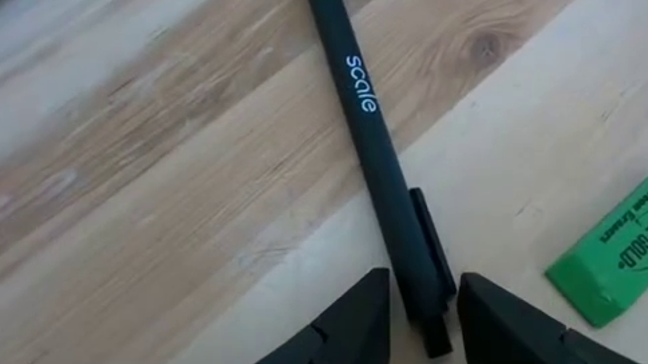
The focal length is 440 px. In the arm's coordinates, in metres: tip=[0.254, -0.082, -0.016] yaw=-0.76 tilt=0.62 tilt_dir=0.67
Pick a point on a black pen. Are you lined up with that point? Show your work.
Black pen: pixel (373, 150)
Spot straight below the gripper: (427, 296)
Gap right in the image ~ -0.014 m
Gap up in the image ~ 0.038 m
Image right, in the arm's axes = (cos(yaw), sin(yaw)) = (cos(-0.76), sin(-0.76)) = (0.725, -0.689)
Image up, in the arm's axes = (-sin(yaw), cos(yaw)) = (0.689, 0.725)
Move = gap right * image right + gap up * image up = -0.014 * (0.725, -0.689) + 0.038 * (0.689, 0.725) = (0.016, 0.037) m
Target = tip + move = (0.254, -0.082) + (0.016, 0.037) = (0.270, -0.045) m
Length of the move = sqrt(0.016**2 + 0.037**2) = 0.040 m
Lined up (within 0.02 m)? 0.040 >= 0.02, so no
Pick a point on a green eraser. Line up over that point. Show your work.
Green eraser: pixel (636, 241)
Spot straight below the gripper: (427, 296)
Gap right in the image ~ 0.056 m
Gap up in the image ~ 0.014 m
Image right, in the arm's axes = (cos(yaw), sin(yaw)) = (cos(-0.76), sin(-0.76)) = (0.725, -0.689)
Image up, in the arm's axes = (-sin(yaw), cos(yaw)) = (0.689, 0.725)
Move = gap right * image right + gap up * image up = 0.056 * (0.725, -0.689) + 0.014 * (0.689, 0.725) = (0.050, -0.028) m
Target = tip + move = (0.254, -0.082) + (0.050, -0.028) = (0.304, -0.110) m
Length of the move = sqrt(0.050**2 + (-0.028)**2) = 0.057 m
Already lined up (within 0.02 m)? 0.057 >= 0.02, so no
